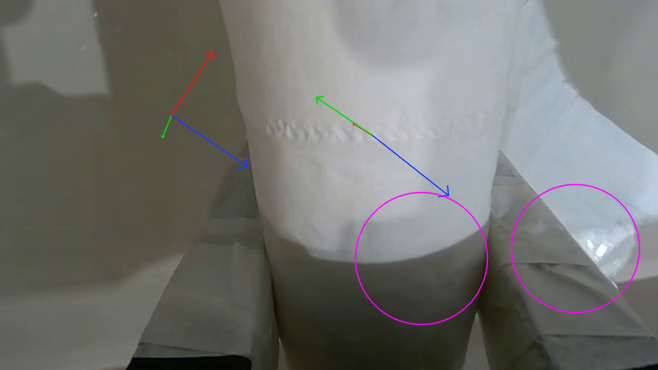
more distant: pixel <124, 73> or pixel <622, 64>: pixel <622, 64>
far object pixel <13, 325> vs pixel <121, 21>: pixel <13, 325>
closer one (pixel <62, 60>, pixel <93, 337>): pixel <62, 60>
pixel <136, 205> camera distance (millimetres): 364
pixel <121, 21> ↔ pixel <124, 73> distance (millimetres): 34
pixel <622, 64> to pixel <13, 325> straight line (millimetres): 538
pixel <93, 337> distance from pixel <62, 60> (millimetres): 234
